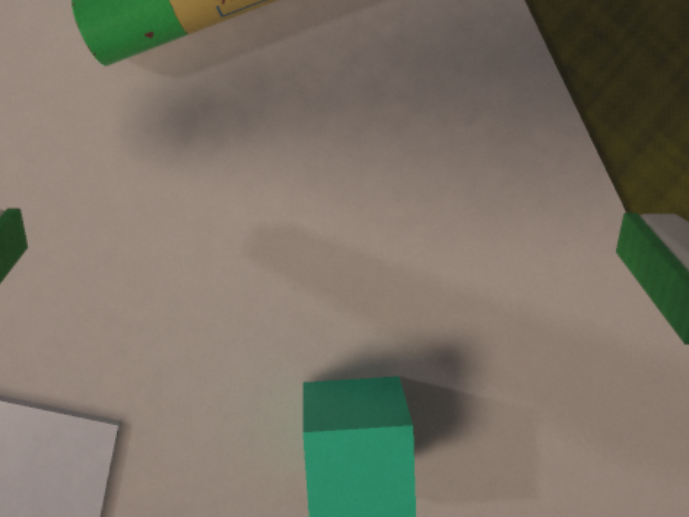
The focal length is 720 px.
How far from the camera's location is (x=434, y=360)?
165 mm

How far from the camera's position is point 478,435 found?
17.1cm

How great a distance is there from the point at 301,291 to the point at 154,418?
0.04 metres

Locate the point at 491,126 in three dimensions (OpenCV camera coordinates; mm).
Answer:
(31, -28, 150)

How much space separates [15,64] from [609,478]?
162 millimetres

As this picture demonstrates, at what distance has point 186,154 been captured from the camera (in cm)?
14.8

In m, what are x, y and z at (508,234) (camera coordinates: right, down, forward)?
(0.036, -0.005, 0.157)

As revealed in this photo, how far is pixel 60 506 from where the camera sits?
168 mm

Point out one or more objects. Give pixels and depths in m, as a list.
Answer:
- block (358, 453): 0.146 m

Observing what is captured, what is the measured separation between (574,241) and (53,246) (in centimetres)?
11.3

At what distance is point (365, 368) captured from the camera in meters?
0.16

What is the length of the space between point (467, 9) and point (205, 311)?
8.5 centimetres

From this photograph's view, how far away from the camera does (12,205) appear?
0.490 ft

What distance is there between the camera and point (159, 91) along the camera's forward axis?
14.4 centimetres

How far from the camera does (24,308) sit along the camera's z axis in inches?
6.15
